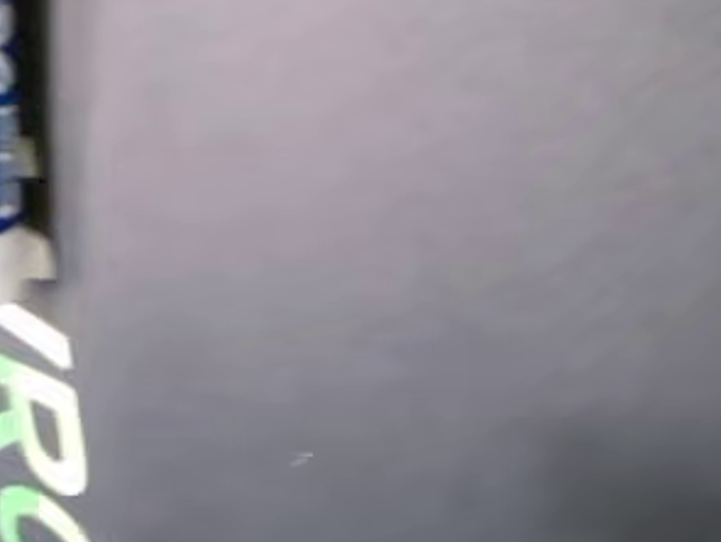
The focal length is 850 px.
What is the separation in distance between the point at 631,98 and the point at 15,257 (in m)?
0.107

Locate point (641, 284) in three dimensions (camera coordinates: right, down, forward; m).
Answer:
(0.033, 0.001, 0.110)

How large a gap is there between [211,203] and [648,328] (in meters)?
0.064

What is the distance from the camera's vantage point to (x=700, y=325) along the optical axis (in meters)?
0.109

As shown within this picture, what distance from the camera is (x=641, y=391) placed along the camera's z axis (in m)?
0.116

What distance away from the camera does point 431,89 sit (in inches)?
4.33

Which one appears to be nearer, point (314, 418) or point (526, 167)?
point (526, 167)

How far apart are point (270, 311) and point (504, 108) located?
5.1 centimetres

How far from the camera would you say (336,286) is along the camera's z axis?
0.130 meters

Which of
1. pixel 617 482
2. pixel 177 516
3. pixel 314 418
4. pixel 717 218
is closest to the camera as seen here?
pixel 717 218

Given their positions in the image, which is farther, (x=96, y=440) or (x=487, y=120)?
(x=96, y=440)

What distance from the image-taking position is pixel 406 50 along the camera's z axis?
0.109 metres

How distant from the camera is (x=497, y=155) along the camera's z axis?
0.110 metres

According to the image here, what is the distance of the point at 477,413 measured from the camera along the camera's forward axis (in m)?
0.128

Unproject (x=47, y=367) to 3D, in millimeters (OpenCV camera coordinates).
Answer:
(-66, 21, 172)

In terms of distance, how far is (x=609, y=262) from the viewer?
111 millimetres

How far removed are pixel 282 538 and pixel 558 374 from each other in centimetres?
6.6

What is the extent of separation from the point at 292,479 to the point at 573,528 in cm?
4.7

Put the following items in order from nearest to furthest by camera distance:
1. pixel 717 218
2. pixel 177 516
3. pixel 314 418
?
pixel 717 218
pixel 314 418
pixel 177 516

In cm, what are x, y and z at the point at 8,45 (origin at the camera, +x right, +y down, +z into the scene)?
(-5.6, -3.6, 12.8)

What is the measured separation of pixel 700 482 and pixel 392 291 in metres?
0.044

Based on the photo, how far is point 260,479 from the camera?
0.155m
